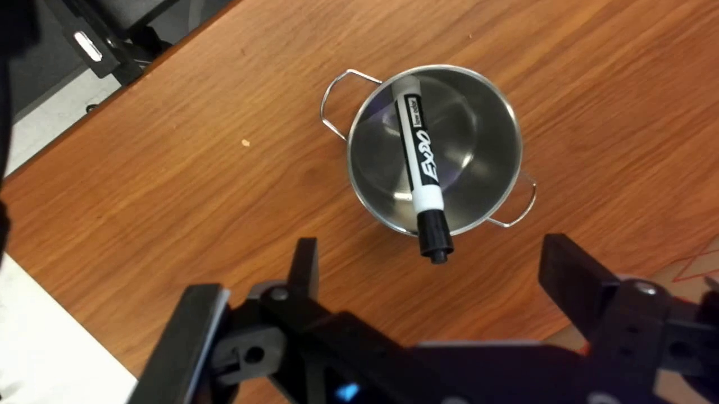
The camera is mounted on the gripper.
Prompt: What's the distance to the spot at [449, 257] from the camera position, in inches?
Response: 12.3 in

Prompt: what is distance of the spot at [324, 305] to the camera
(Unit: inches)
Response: 12.5 in

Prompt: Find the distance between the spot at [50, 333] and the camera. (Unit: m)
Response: 0.322 m

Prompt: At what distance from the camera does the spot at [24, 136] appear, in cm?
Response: 31.1 cm

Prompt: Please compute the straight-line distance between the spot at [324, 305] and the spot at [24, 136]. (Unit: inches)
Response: 10.2 in

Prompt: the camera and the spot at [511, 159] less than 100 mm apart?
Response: No

